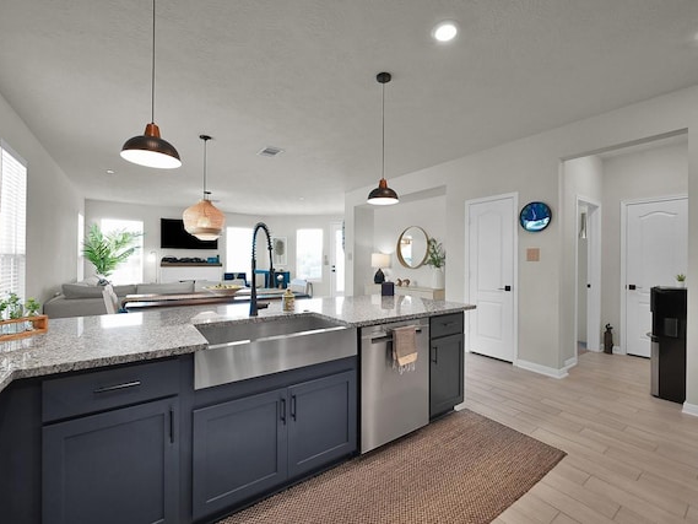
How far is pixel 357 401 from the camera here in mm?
2134

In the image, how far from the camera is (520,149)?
382cm

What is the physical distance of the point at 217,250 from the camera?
9717 mm

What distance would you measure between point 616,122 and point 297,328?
347 cm

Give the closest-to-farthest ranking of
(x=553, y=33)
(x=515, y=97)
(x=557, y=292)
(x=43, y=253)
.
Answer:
(x=553, y=33) < (x=515, y=97) < (x=557, y=292) < (x=43, y=253)

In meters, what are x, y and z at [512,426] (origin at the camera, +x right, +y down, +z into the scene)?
(1.27, 1.28, 2.53)

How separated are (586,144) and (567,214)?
0.80 m

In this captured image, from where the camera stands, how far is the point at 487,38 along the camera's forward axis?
2.09m

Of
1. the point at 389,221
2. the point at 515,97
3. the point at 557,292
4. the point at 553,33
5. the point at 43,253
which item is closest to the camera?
the point at 553,33

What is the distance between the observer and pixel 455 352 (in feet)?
8.83

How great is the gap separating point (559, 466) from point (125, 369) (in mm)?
2449

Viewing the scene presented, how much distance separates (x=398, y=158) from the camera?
464 centimetres

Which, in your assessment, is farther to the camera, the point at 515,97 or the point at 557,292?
the point at 557,292

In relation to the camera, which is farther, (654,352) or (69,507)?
(654,352)

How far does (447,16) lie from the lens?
1911 mm

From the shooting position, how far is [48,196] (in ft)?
15.0

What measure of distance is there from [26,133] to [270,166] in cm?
261

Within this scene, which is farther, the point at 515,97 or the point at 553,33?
the point at 515,97

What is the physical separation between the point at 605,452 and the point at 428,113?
10.0ft

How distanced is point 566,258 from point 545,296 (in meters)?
0.50

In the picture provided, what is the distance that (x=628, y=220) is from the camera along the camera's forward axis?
4.22 m

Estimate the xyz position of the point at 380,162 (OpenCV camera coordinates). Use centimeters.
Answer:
(48, -145, 485)

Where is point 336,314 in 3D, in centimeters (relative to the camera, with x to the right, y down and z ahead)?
(-8, 36, 227)
